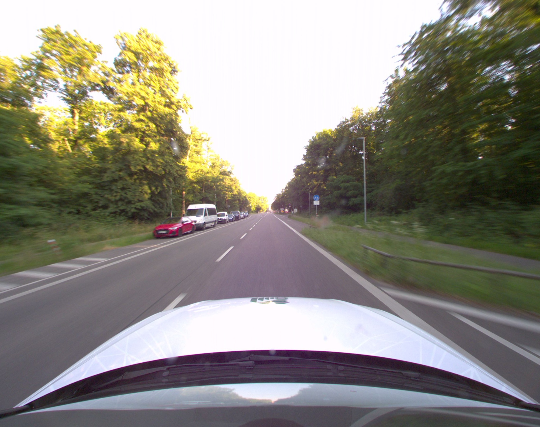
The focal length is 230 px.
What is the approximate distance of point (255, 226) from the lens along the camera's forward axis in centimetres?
2210

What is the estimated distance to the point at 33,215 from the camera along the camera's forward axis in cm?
1295

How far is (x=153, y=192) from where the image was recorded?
23994mm

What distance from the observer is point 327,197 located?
38.4m

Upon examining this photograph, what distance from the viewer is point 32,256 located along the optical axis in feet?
28.4

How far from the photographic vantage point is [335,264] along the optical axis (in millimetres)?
6419

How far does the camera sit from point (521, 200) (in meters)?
12.4

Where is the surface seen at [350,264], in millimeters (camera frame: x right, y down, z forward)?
(2224, 1390, 6443)

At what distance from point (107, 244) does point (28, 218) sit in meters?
4.97

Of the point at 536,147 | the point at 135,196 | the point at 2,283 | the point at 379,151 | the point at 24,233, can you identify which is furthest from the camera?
the point at 135,196

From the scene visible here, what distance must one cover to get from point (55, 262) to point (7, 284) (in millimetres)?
3112

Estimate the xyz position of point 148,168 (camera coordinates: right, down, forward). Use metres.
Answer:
(-11.50, -4.25, 21.64)

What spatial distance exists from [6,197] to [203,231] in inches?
479

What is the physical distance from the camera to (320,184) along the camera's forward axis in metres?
45.1

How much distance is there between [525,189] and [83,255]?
73.2 ft

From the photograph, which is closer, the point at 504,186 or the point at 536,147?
the point at 536,147

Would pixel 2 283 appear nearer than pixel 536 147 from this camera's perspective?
Yes

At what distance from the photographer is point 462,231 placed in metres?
11.5

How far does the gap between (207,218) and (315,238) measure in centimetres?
1407

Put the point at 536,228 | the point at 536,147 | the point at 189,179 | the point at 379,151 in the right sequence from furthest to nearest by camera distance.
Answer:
the point at 189,179 → the point at 379,151 → the point at 536,147 → the point at 536,228

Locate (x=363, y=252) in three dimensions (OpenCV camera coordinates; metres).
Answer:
(2.47, 1.01, 6.18)

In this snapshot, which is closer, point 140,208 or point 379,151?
point 379,151

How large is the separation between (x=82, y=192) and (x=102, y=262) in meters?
18.6
